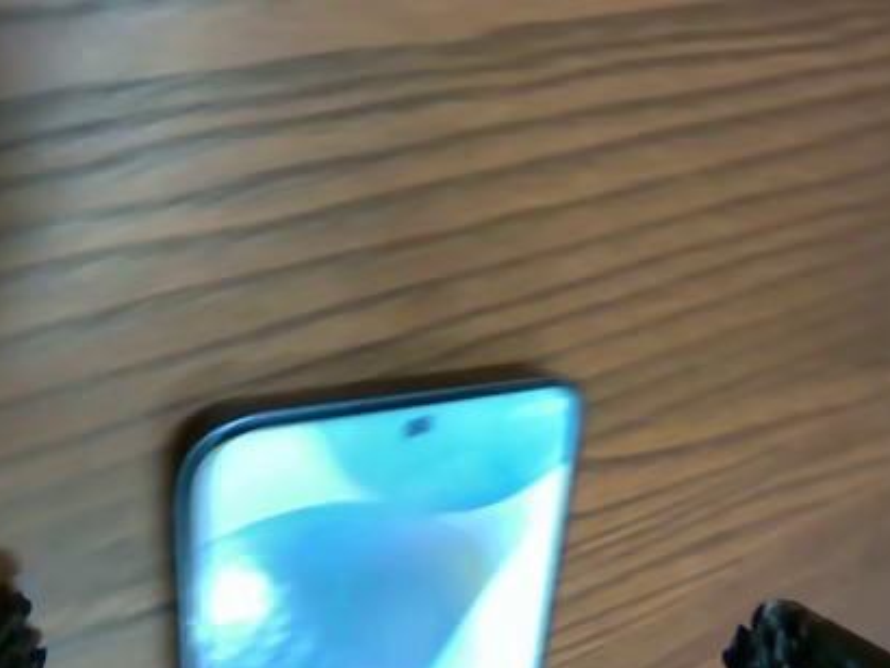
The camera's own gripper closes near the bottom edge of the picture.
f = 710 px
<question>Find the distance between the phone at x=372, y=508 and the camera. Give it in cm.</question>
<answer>11 cm.</answer>
